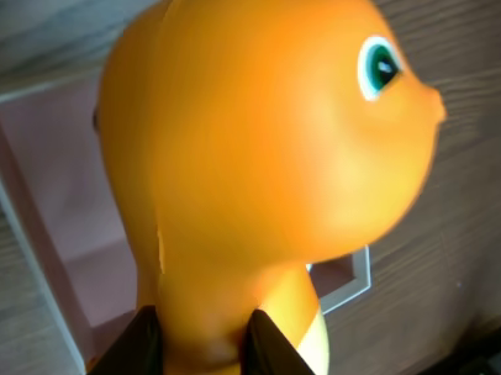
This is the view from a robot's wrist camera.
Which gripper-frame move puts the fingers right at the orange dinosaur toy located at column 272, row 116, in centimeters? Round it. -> 1 right, 5 up and 0 back
